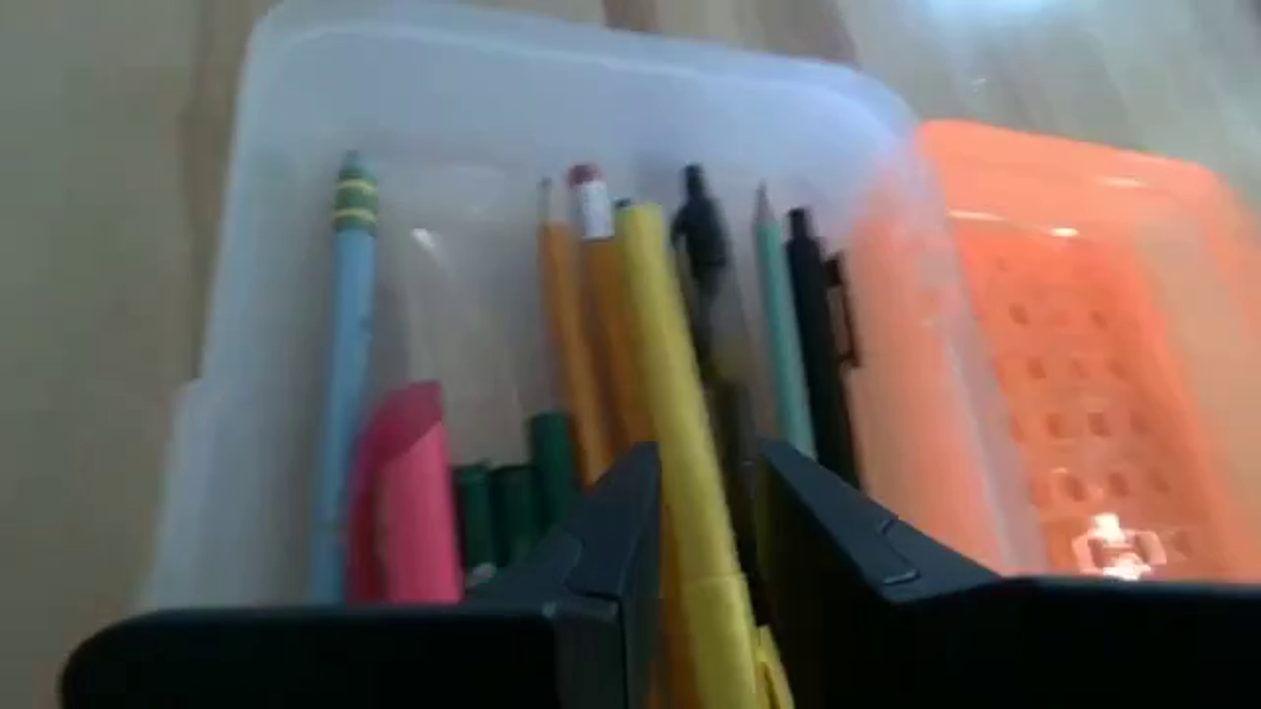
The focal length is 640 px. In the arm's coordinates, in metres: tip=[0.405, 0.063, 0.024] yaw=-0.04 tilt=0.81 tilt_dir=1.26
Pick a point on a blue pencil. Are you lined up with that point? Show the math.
Blue pencil: at (339, 355)
Going straight down, the gripper lands at: (703, 464)
Offset right in the picture ≈ -0.064 m
Offset up in the picture ≈ 0.018 m
Picture right, in the arm's axes = (cos(yaw), sin(yaw)) = (cos(-0.04), sin(-0.04)) = (0.999, -0.040)
Picture up, in the arm's axes = (-sin(yaw), cos(yaw)) = (0.040, 0.999)
Move = offset right × picture right + offset up × picture up = -0.064 × (0.999, -0.040) + 0.018 × (0.040, 0.999) = (-0.063, 0.021) m
New position = tip + move = (0.405, 0.063) + (-0.063, 0.021) = (0.342, 0.084) m
Distance to move = √((-0.063)² + 0.021²) = 0.066 m
Lined up (within 0.02 m)? 0.066 ≥ 0.02, so no
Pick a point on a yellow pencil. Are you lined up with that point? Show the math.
Yellow pencil: at (661, 355)
Going straight down, the gripper lands at: (703, 464)
Offset right in the picture ≈ -0.008 m
Offset up in the picture ≈ 0.019 m
Picture right, in the arm's axes = (cos(yaw), sin(yaw)) = (cos(-0.04), sin(-0.04)) = (0.999, -0.040)
Picture up, in the arm's axes = (-sin(yaw), cos(yaw)) = (0.040, 0.999)
Move = offset right × picture right + offset up × picture up = -0.008 × (0.999, -0.040) + 0.019 × (0.040, 0.999) = (-0.007, 0.019) m
New position = tip + move = (0.405, 0.063) + (-0.007, 0.019) = (0.398, 0.082) m
Distance to move = √((-0.007)² + 0.019²) = 0.02025 m
Lined up (within 0.02 m)? 0.02025 ≥ 0.02, so no
